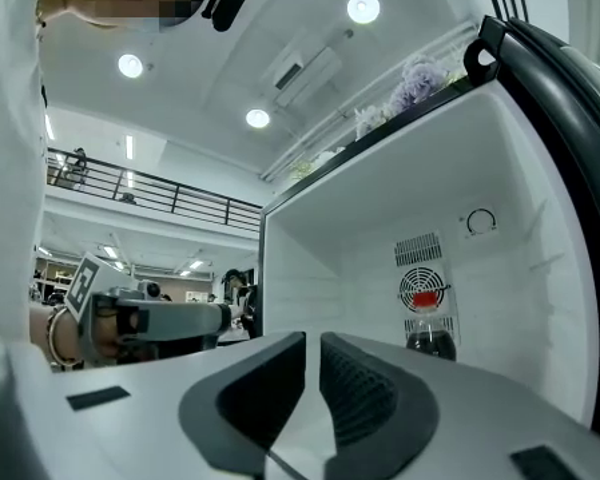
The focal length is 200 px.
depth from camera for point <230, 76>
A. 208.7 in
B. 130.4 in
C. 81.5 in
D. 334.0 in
B. 130.4 in
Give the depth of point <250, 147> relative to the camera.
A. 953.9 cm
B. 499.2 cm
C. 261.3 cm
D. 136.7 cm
B. 499.2 cm
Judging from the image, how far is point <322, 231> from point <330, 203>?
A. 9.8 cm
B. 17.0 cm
A. 9.8 cm
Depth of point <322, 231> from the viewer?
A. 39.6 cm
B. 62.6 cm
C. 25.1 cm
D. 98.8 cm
A. 39.6 cm
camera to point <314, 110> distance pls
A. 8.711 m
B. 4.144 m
B. 4.144 m
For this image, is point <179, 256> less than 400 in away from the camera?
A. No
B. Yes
B. Yes
